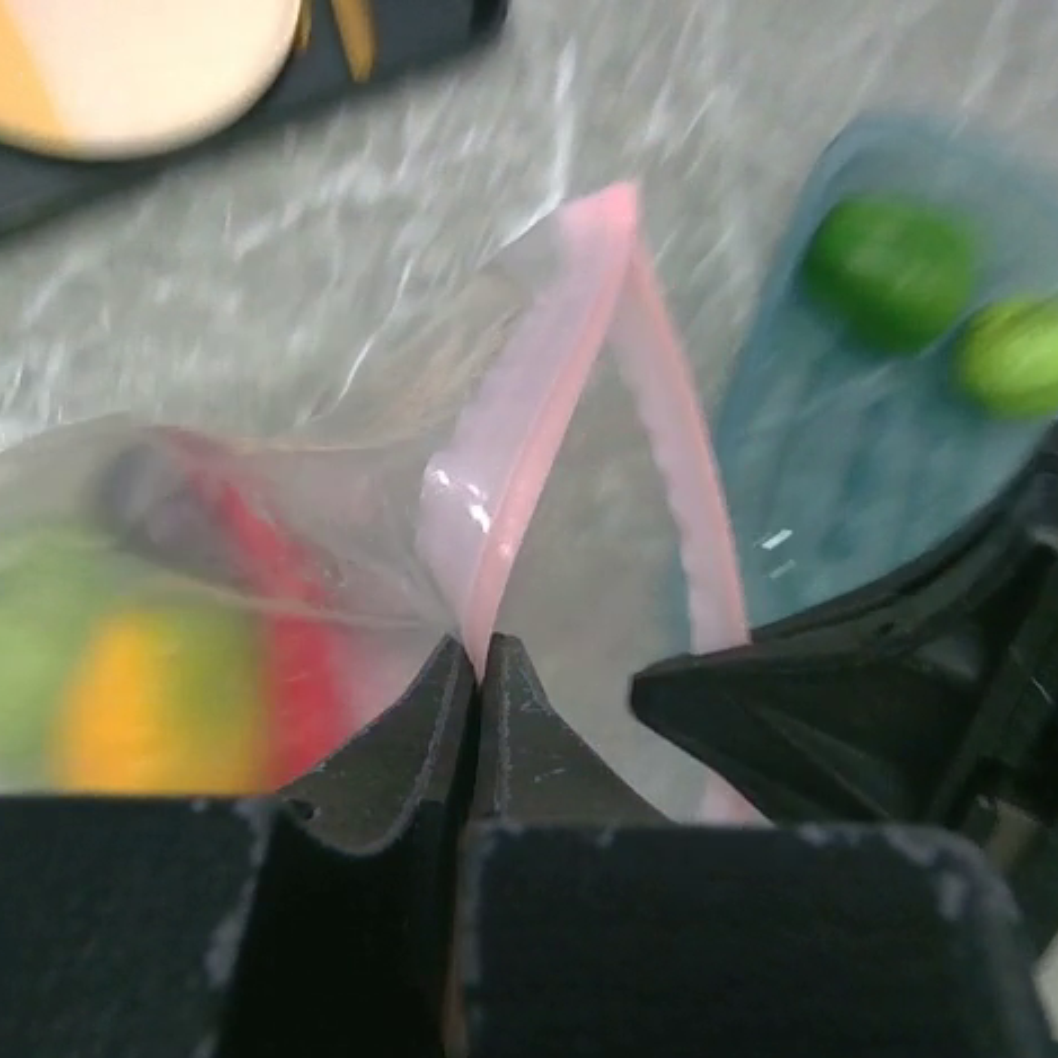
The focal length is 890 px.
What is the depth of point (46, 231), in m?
0.412
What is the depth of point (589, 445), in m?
0.482
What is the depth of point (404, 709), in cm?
10.6
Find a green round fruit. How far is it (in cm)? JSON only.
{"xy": [1032, 350], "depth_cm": 50.4}
